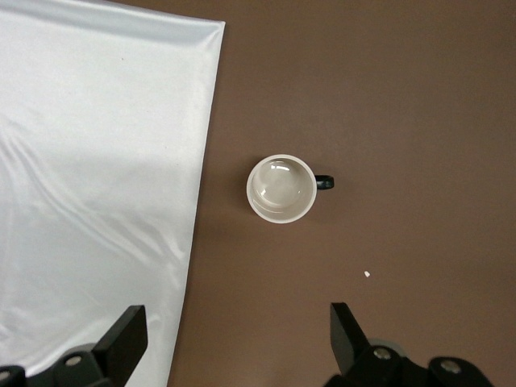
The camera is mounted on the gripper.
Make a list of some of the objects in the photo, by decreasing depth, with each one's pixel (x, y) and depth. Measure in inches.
- white mug: [281, 188], 20.0 in
- white satin cloth: [105, 107], 19.3 in

